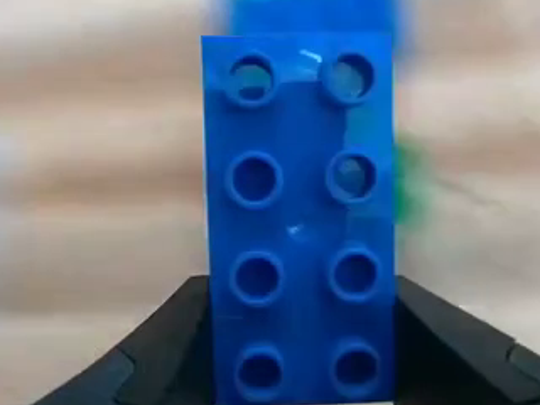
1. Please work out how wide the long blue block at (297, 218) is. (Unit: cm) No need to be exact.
roughly 3 cm
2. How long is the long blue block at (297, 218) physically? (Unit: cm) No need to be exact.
It's 6 cm long.
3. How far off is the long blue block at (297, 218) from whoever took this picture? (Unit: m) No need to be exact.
It's about 0.09 m away.
